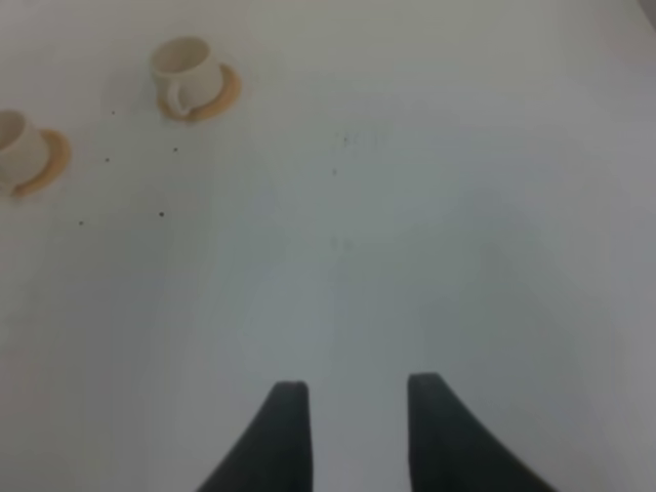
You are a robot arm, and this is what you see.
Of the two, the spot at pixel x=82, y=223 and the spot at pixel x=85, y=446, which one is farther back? the spot at pixel x=82, y=223
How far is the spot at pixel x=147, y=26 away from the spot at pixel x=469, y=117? 0.25 m
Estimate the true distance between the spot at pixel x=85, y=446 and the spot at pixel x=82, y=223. 0.13 m
